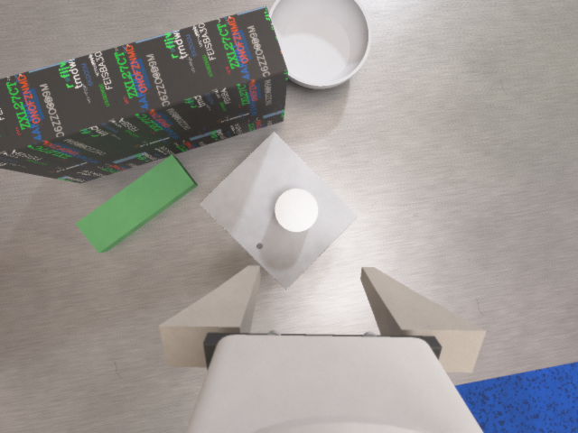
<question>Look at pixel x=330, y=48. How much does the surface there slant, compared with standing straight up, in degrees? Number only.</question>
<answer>90</answer>
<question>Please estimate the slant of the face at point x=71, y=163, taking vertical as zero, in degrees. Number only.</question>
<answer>0</answer>
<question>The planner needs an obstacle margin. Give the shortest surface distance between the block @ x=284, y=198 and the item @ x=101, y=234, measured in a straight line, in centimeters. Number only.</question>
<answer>2</answer>
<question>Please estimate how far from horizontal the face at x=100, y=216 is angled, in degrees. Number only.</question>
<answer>0</answer>
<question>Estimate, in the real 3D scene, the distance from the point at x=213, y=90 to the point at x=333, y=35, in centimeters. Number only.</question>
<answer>14</answer>
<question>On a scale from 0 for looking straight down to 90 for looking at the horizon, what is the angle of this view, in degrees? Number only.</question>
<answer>4</answer>
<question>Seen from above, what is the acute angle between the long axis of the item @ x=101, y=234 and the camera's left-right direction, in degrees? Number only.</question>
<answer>37</answer>
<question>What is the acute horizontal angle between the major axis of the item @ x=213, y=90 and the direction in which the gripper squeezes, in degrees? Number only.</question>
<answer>19</answer>
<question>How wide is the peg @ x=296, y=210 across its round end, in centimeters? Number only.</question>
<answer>3</answer>
